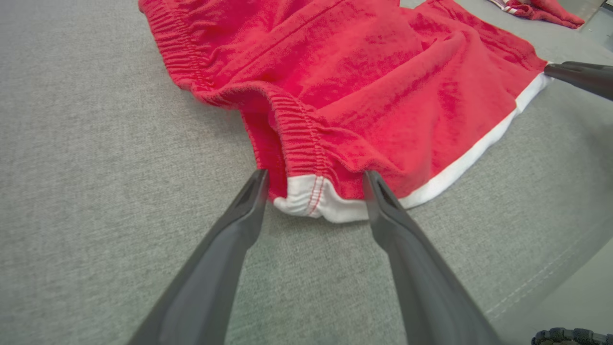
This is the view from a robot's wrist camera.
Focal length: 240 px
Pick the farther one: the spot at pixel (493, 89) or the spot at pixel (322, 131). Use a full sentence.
Between the spot at pixel (493, 89) and the spot at pixel (322, 131), the object deeper in the scene is the spot at pixel (493, 89).
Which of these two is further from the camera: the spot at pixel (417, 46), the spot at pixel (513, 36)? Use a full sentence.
Out of the spot at pixel (417, 46) and the spot at pixel (513, 36), the one further from the camera is the spot at pixel (513, 36).
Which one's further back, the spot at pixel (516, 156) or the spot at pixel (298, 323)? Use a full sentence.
Of the spot at pixel (516, 156) and the spot at pixel (298, 323), the one farther from the camera is the spot at pixel (516, 156).
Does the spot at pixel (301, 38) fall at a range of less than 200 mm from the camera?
yes
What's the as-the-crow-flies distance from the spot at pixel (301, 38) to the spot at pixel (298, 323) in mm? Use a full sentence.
The real-world distance between the spot at pixel (301, 38) and the spot at pixel (298, 323) is approximately 156 mm.
